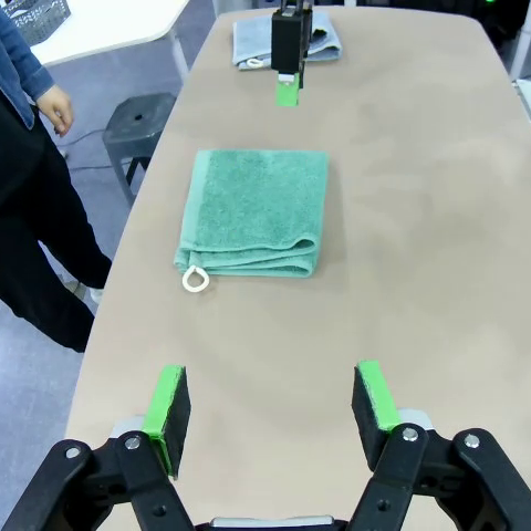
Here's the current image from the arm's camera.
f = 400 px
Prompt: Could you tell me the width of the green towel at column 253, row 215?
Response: 17.0cm

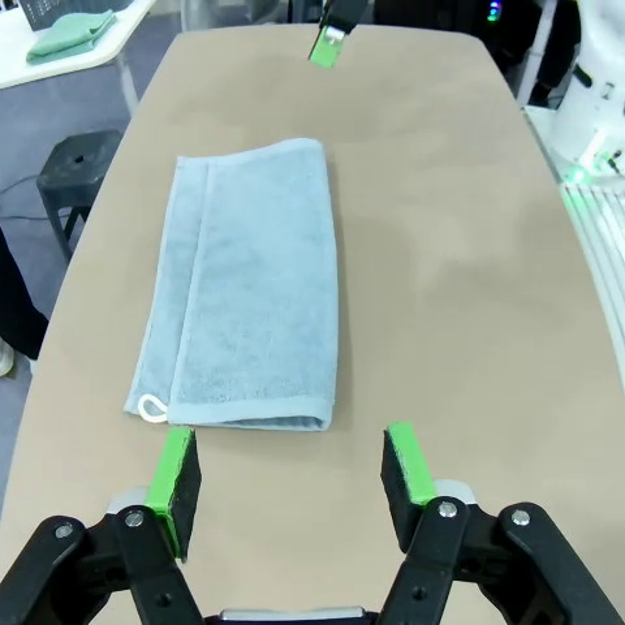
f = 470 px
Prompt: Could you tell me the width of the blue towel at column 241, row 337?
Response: 18.5cm

